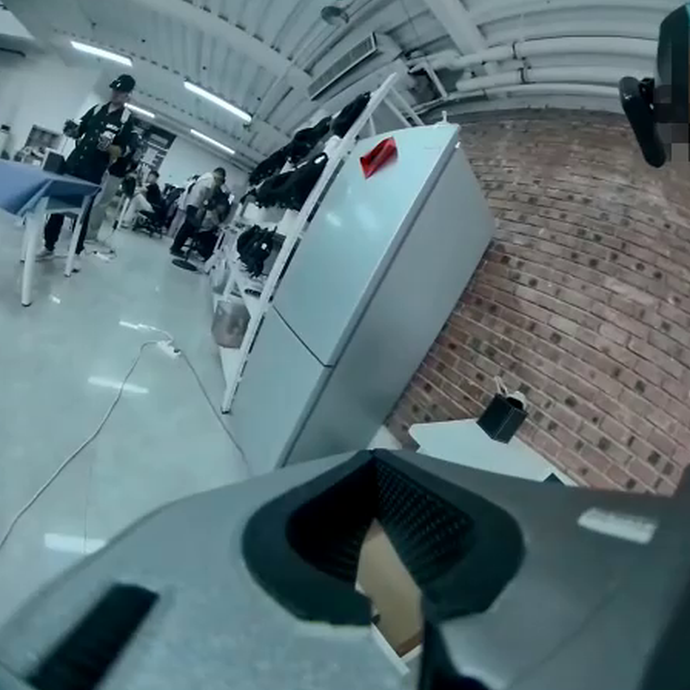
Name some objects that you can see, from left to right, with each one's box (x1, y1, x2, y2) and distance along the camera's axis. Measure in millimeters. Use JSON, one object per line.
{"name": "white metal rack", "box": [206, 74, 422, 413], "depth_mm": 1199}
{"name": "white refrigerator", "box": [231, 125, 494, 474], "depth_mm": 620}
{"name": "red cloth", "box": [360, 137, 397, 179], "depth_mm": 675}
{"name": "white table", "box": [410, 419, 576, 485], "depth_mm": 500}
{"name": "black pen holder", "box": [477, 394, 527, 442], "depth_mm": 610}

